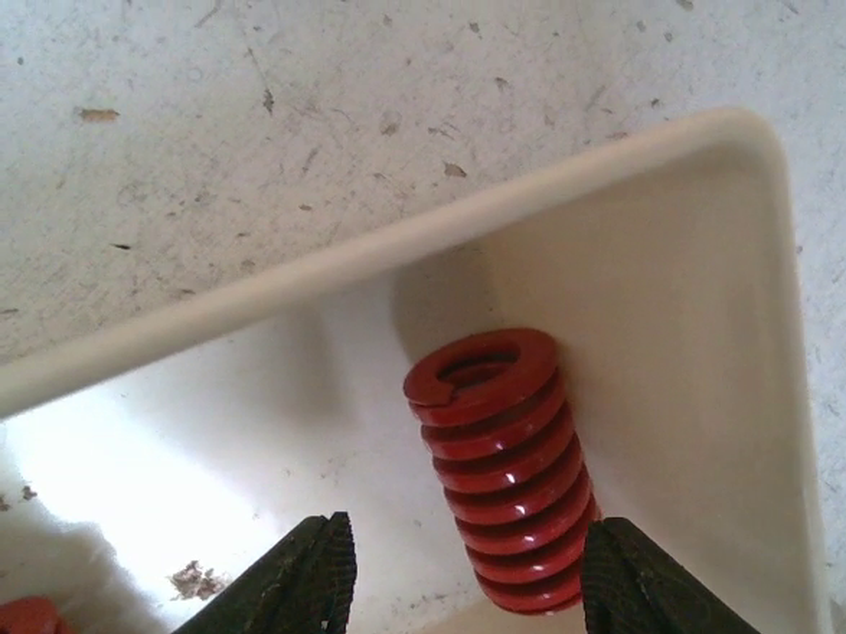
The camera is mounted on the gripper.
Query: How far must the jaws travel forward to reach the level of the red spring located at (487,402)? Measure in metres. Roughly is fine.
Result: 0.01 metres
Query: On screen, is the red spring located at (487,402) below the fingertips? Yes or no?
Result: No
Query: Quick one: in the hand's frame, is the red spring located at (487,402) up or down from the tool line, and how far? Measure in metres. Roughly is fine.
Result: 0.02 metres up
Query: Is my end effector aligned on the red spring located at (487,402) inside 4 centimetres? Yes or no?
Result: Yes
